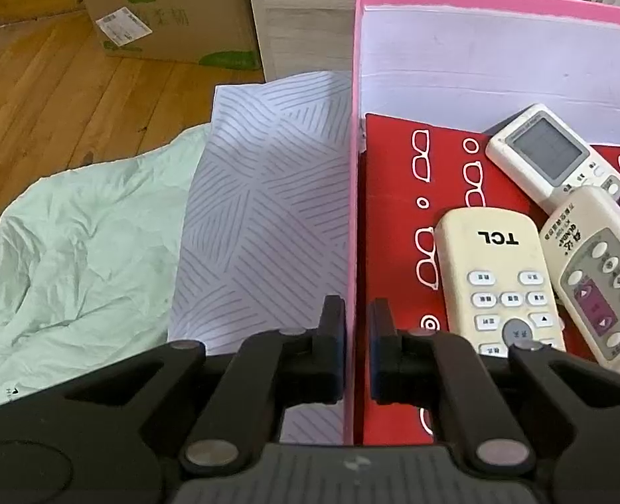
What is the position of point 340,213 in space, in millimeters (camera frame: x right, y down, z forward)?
(17, -21, 273)

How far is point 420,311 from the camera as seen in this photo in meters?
0.22

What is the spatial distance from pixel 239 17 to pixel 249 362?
758mm

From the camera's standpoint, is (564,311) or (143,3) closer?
(564,311)

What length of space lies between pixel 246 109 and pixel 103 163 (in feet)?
1.57

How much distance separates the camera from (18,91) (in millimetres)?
911

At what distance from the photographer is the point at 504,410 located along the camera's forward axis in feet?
0.23

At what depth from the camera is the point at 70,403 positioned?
0.227 feet

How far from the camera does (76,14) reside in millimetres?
1027

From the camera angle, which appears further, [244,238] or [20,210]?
[20,210]

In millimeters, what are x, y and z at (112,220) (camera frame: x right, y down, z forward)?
(-289, -41, 684)

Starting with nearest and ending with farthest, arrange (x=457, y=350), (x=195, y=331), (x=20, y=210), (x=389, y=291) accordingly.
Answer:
(x=457, y=350) → (x=389, y=291) → (x=195, y=331) → (x=20, y=210)

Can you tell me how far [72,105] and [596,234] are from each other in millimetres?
936

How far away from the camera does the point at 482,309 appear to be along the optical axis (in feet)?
0.68

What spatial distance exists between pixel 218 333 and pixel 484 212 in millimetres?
147

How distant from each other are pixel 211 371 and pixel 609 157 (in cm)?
27.9

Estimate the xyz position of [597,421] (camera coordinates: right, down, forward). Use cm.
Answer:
(4.1, 2.6, 6.1)

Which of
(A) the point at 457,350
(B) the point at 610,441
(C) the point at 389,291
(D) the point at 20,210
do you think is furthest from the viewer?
(D) the point at 20,210

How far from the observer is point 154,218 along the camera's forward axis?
2.241 feet

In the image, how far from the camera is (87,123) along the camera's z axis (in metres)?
0.84

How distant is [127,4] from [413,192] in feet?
2.45

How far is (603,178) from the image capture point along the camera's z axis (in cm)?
24.2
